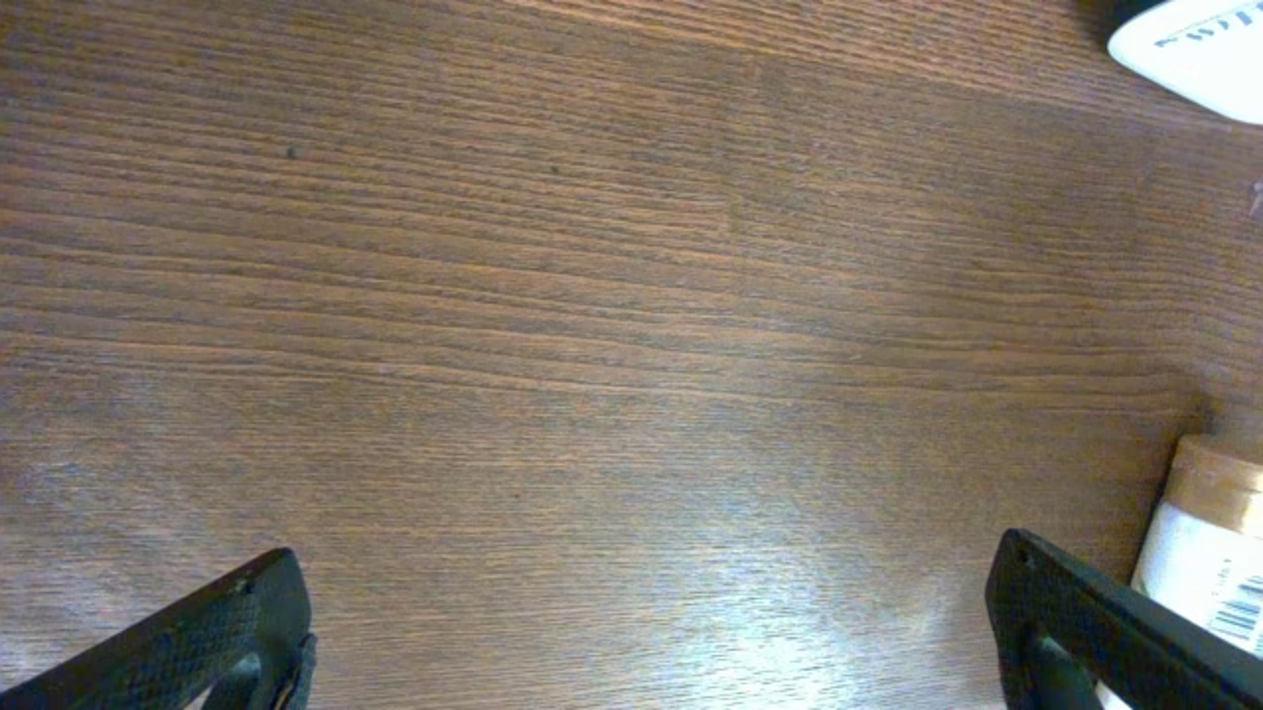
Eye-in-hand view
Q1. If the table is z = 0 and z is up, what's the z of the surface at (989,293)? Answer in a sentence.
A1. Its height is 0.0 inches.

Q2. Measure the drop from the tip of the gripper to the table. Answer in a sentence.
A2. I'd estimate 4.1 inches.

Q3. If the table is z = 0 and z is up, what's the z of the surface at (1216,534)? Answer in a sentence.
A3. Its height is 0.8 inches.

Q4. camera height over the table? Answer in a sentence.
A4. The camera is at 7.4 inches.

